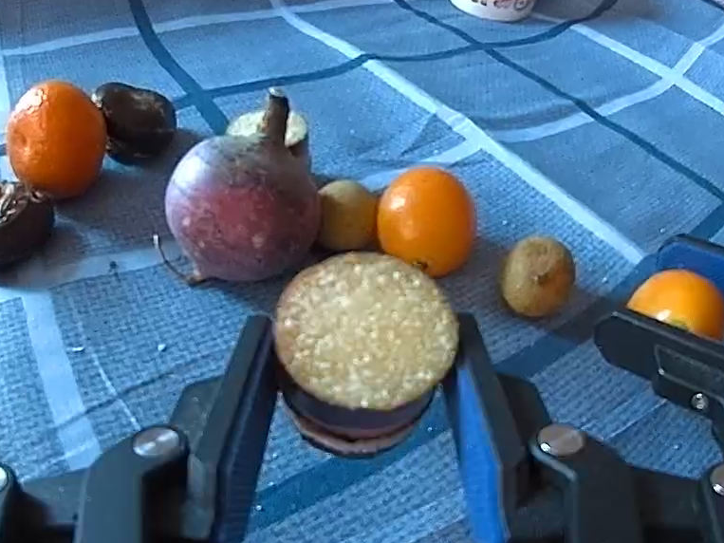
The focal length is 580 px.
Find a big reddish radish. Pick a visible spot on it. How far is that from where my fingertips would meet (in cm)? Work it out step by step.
Where the fingertips would meet: pixel (358, 336), depth ≈ 13.1 cm
Big reddish radish: pixel (241, 200), depth ≈ 17.2 cm
Ahead = object depth - fingertip depth = 17.2 - 13.1 = 4.1 cm
Right of the fingertips ≈ -3.5 cm
Down from the fingertips ≈ -3.0 cm
Straight-line distance = sqrt(ahead^2 + right^2 + down^2) = sqrt(4.1^2 + (-3.5)^2 + (-3.0)^2) = 6.2 cm
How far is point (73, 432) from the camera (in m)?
0.137
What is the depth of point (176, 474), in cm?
7.3
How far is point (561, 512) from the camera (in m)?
0.067
